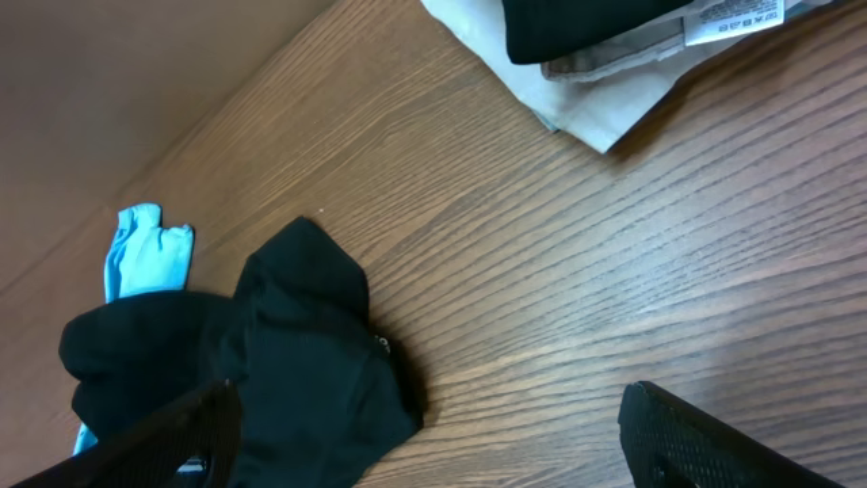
Moving straight along its axis, the tool tip reaches the level of the black fabric at 281,339 after 211 millimetres.
With respect to the gripper tips, the lateral displacement of the black fabric at 281,339 is 119 millimetres left.
